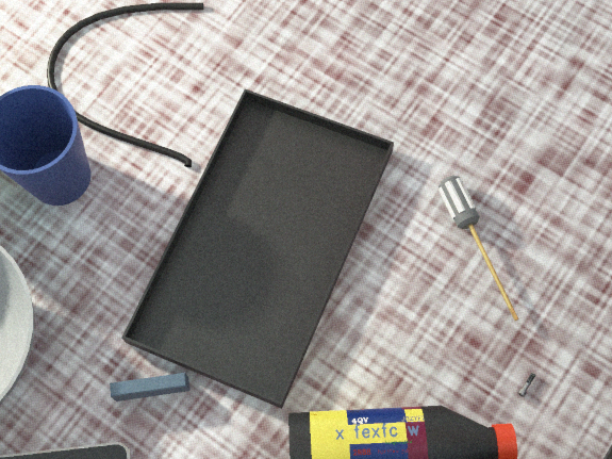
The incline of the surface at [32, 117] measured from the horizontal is 82 degrees.
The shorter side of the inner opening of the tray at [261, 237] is 13.0 centimetres.
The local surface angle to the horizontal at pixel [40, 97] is 82 degrees.
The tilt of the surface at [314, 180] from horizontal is 0 degrees.
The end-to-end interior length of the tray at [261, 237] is 23.0 centimetres.
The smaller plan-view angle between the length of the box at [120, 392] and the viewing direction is 85 degrees.
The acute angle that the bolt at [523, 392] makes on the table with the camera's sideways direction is 55 degrees.
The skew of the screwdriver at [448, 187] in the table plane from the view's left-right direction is 68 degrees.
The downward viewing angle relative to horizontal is 69 degrees.
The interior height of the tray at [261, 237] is 1.4 centimetres.
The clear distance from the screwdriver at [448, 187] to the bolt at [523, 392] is 4.1 centimetres.
